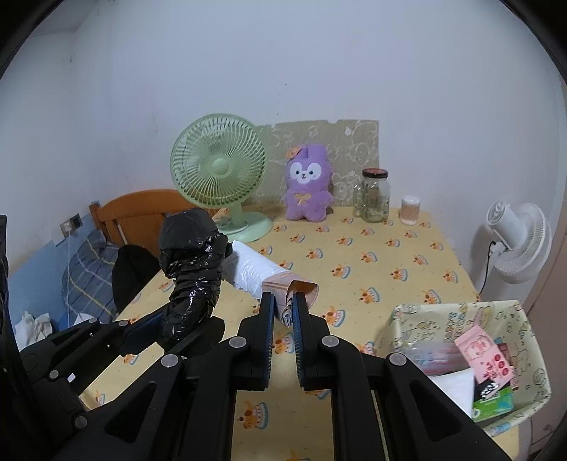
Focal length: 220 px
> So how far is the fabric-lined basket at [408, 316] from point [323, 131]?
I get 56.8 centimetres.
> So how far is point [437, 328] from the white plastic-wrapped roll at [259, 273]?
I get 21.2 centimetres.
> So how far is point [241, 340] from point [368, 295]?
I get 31.9 centimetres.
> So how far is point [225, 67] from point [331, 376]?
I get 78.9 centimetres.
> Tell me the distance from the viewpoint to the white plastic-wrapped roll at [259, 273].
I'd say 14.0 centimetres.
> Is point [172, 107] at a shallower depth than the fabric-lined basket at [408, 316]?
no
